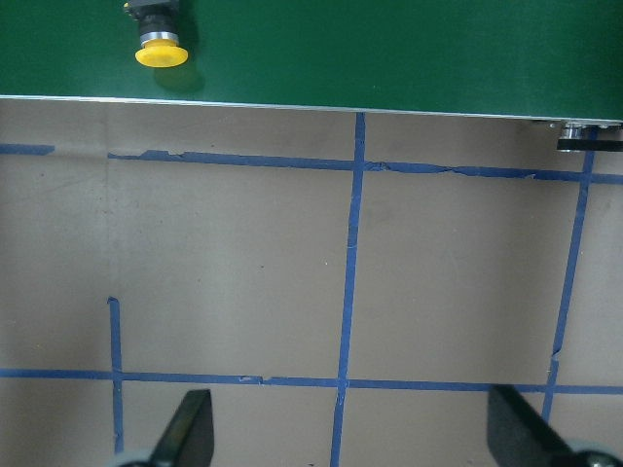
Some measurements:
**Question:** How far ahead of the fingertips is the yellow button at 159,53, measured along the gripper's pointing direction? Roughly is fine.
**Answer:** about 20 cm

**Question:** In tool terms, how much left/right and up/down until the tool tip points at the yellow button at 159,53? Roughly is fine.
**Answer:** left: 13 cm / up: 17 cm

